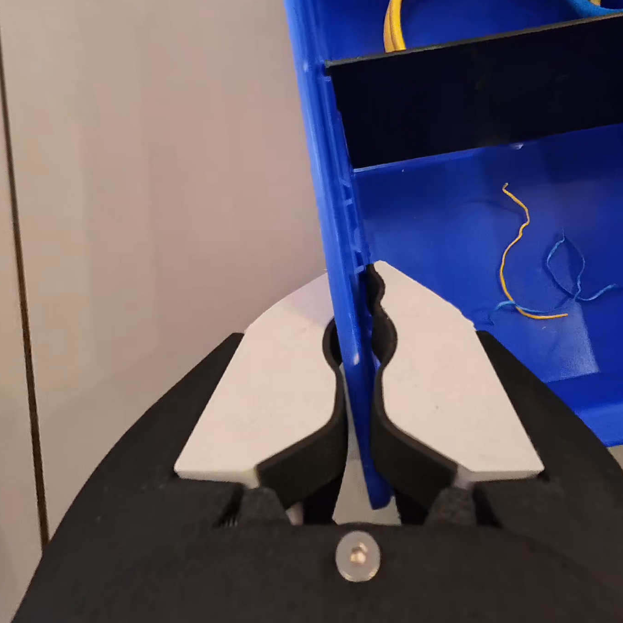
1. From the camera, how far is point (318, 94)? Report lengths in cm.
11.9 centimeters
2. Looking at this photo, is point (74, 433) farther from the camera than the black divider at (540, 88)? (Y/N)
Y
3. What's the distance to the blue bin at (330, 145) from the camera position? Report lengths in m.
0.119 meters
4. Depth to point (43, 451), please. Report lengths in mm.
216 millimeters
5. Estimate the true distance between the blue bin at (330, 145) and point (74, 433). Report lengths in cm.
19.8 centimeters
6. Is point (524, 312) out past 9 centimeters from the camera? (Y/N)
Y
